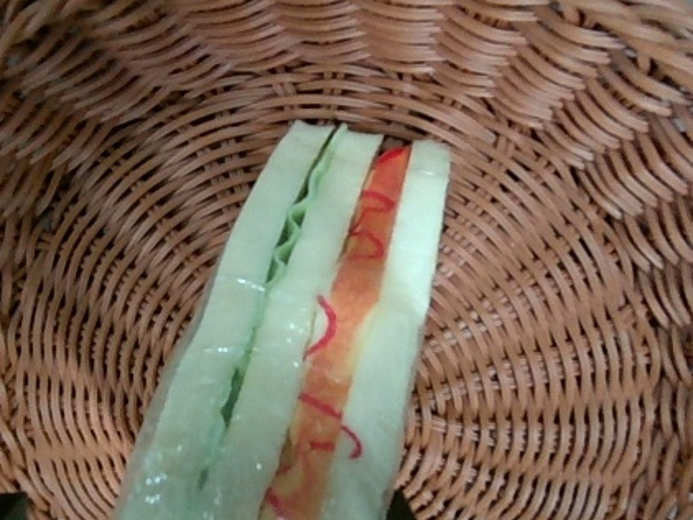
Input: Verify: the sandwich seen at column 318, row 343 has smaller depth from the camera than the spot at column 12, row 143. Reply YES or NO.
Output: YES
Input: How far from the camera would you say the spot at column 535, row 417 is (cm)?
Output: 21.6 cm
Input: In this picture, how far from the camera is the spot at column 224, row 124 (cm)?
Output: 20.0 cm
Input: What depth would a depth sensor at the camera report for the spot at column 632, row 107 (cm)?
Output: 17.6 cm
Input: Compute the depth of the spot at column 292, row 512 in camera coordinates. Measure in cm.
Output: 13.0 cm
